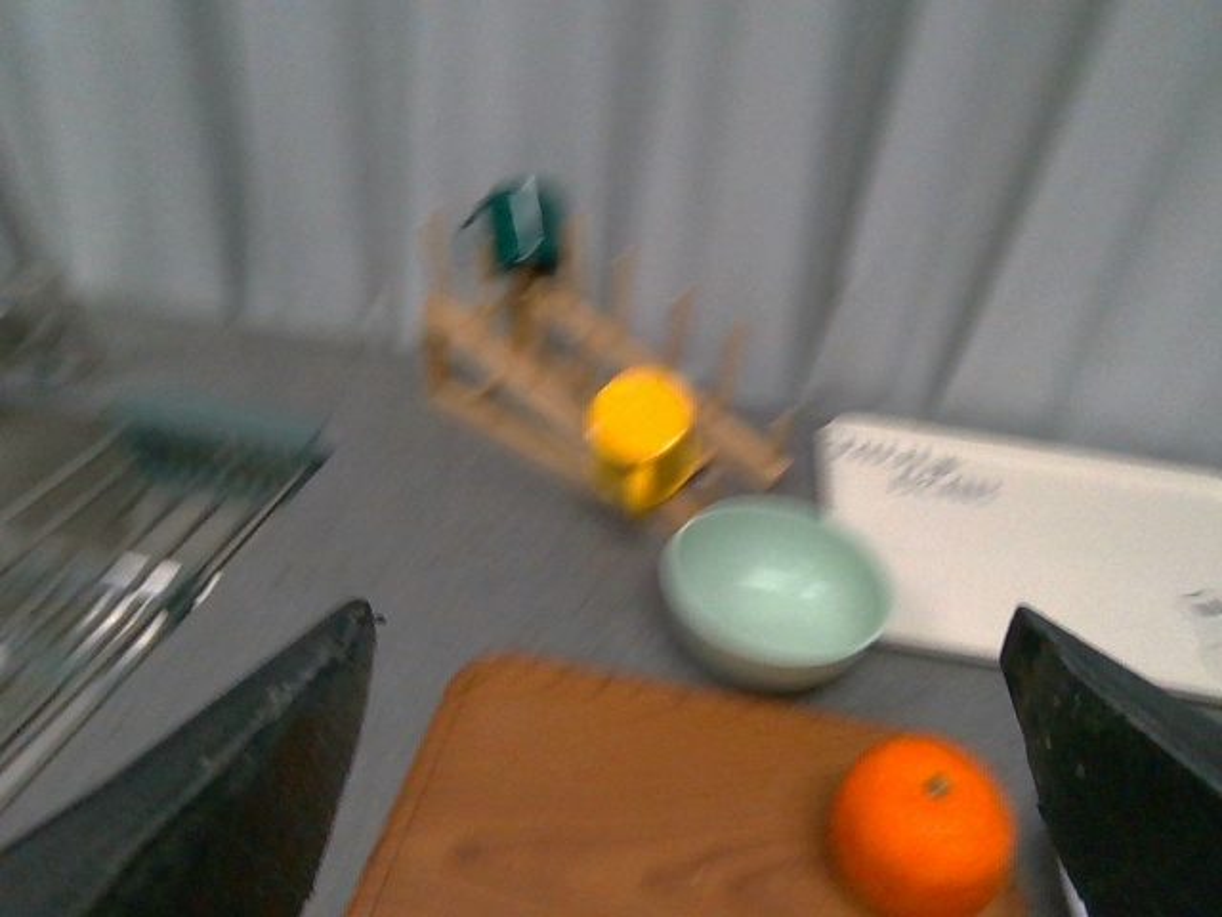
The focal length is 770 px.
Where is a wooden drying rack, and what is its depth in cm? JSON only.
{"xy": [520, 358], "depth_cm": 64.8}
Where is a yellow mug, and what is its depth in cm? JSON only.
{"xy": [642, 415], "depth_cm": 50.9}
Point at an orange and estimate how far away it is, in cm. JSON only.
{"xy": [923, 822], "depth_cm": 32.3}
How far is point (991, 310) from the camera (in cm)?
65.9
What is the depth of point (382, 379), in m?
0.74
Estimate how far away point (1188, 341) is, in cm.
65.9
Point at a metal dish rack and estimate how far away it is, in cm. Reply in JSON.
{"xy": [180, 520], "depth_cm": 57.2}
